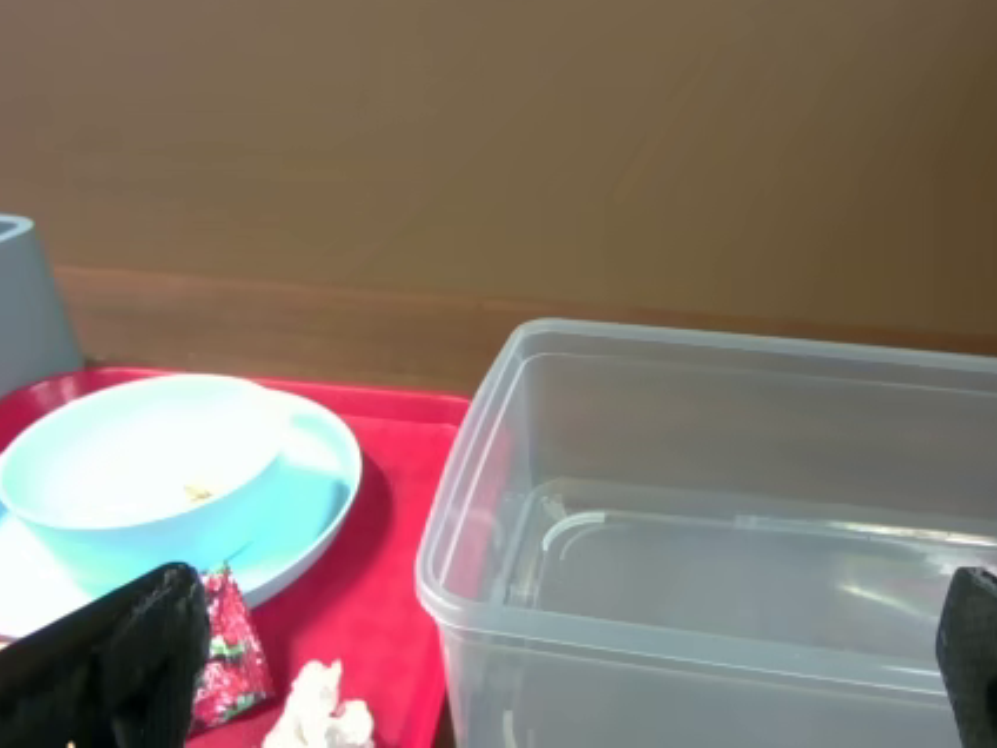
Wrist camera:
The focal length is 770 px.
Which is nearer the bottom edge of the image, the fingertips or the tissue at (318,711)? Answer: The tissue at (318,711)
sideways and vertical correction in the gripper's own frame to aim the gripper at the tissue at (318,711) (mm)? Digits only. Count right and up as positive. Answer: (-89, -160)
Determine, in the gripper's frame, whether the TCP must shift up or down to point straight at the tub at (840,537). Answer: down
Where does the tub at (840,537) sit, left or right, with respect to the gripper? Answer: right
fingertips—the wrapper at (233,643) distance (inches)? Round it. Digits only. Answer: 10
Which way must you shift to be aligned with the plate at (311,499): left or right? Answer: left
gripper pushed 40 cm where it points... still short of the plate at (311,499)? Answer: No
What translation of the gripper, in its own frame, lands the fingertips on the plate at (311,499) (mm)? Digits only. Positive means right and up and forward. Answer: (-131, -165, 233)
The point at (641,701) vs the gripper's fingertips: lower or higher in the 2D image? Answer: Lower
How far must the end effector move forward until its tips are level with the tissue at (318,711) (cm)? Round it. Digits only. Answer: 11
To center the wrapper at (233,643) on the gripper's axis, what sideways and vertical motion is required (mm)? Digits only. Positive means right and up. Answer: (-131, -162)
